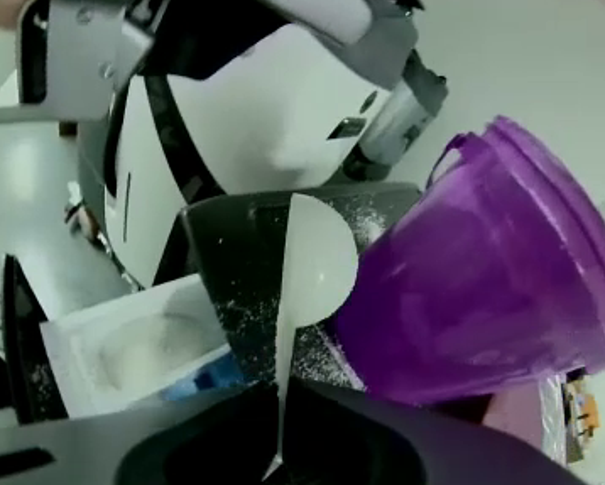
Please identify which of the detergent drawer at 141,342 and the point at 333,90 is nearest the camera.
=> The detergent drawer at 141,342
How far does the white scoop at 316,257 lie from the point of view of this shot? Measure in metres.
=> 0.107 m
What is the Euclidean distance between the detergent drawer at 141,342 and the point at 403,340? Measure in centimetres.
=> 17.1 cm
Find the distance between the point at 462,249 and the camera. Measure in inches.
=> 4.5 in
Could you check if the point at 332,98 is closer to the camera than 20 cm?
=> No
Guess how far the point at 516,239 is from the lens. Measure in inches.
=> 3.6 in
